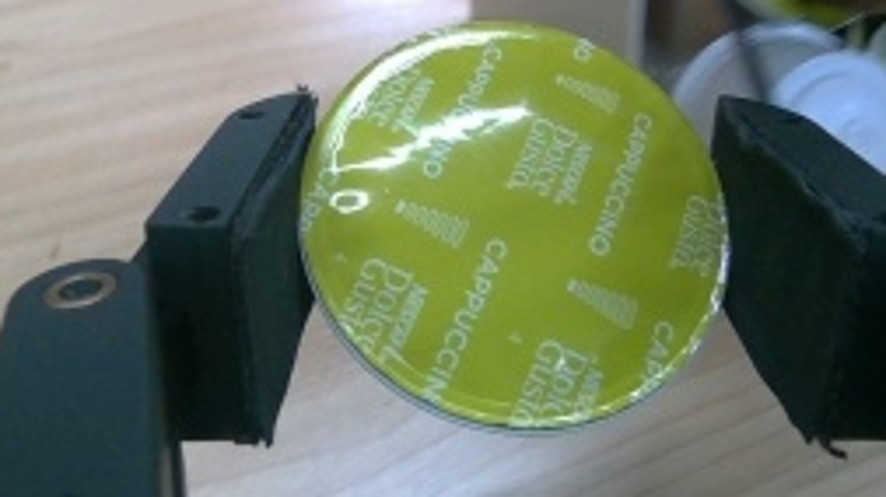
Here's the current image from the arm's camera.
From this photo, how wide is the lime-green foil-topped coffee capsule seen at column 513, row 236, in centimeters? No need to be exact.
I'd say 5 centimeters.

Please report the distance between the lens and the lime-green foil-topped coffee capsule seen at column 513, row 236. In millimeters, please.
80 millimeters or so.

